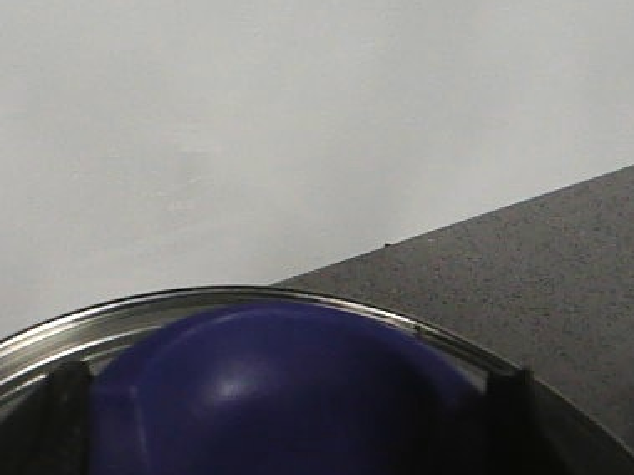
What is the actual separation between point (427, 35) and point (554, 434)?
15.32 inches

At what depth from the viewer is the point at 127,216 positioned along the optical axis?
412 mm

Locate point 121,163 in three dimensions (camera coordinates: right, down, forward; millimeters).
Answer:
(-94, -36, 393)

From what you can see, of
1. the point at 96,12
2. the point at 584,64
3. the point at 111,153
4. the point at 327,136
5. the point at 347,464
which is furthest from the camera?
the point at 584,64

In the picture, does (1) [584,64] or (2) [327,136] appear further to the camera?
(1) [584,64]

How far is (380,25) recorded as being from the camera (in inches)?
17.18

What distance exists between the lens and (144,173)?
404mm

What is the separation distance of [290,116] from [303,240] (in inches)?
3.37

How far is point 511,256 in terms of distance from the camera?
0.529 meters

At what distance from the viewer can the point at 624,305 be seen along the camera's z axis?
0.496 meters

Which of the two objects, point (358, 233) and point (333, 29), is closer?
point (333, 29)

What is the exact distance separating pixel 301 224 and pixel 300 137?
0.059 meters

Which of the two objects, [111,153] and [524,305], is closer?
[111,153]

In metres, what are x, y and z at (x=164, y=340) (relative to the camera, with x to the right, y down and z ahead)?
(-0.022, 0.015, 0.118)

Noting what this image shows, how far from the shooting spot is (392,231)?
53.0 centimetres

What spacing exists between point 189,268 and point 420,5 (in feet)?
0.627

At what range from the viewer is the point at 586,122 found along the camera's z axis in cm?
58.2

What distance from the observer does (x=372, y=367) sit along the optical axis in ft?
0.407

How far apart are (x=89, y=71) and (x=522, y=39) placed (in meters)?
0.271

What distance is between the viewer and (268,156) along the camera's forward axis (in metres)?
0.441

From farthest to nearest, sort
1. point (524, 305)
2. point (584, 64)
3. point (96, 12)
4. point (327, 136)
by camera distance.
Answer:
point (584, 64) > point (524, 305) > point (327, 136) > point (96, 12)

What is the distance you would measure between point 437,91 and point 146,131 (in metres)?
0.183

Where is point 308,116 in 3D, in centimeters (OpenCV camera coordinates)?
(-0.5, -6.6, 44.2)
